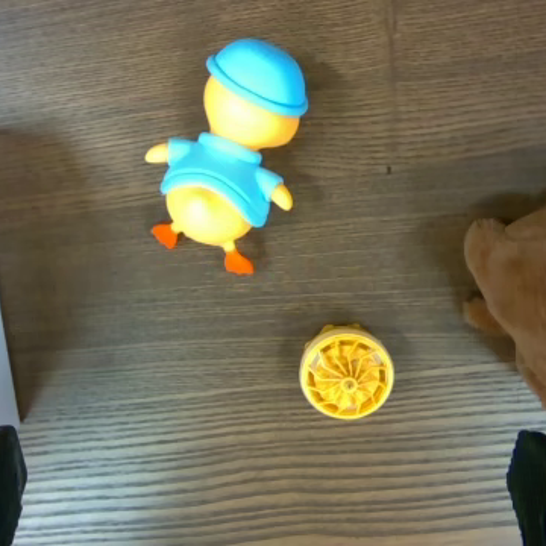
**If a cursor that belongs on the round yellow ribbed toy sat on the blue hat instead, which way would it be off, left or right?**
left

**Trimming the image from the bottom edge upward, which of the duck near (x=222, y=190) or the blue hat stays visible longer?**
the blue hat

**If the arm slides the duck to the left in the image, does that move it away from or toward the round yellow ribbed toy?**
away from

